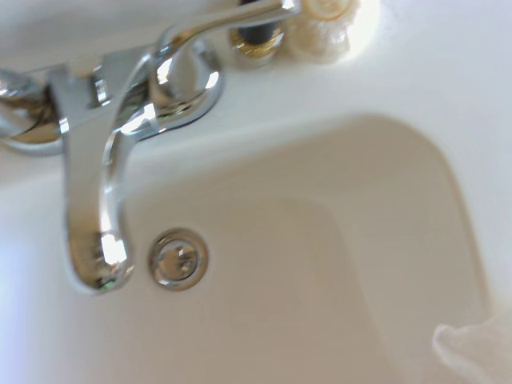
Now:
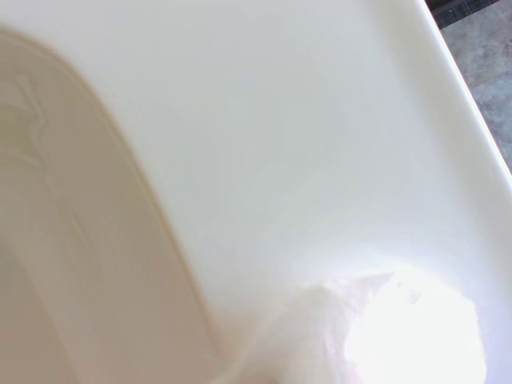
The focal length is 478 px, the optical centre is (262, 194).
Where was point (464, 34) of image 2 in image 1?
out of view
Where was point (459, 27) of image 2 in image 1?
out of view
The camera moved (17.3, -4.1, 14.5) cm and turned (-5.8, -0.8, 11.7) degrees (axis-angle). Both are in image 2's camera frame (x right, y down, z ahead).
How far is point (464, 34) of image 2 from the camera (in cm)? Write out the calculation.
Match in image 1: out of view, so can't triangulate
Depth by eye: about 101.6 cm
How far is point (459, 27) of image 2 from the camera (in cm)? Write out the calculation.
Match in image 1: out of view, so can't triangulate
Depth by eye: about 101.8 cm
